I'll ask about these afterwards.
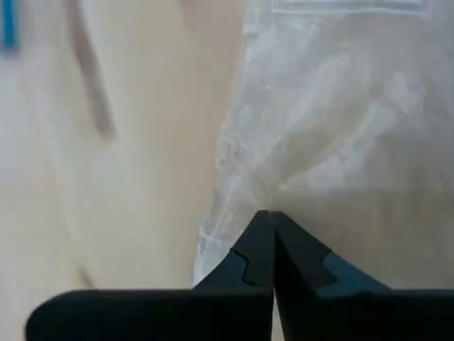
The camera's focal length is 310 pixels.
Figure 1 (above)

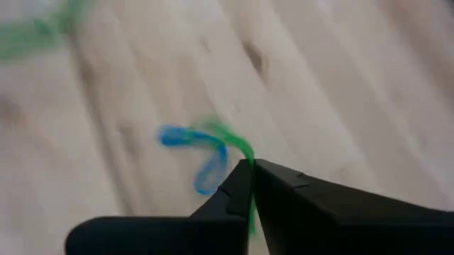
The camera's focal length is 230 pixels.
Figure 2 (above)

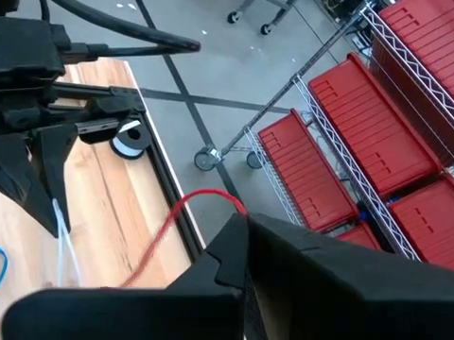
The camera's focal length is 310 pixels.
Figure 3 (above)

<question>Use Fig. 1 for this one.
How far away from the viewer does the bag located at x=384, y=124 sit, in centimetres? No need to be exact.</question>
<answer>9</answer>
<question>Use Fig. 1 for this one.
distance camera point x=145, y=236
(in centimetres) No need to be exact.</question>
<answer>13</answer>
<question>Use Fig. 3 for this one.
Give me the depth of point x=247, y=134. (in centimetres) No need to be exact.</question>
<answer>152</answer>
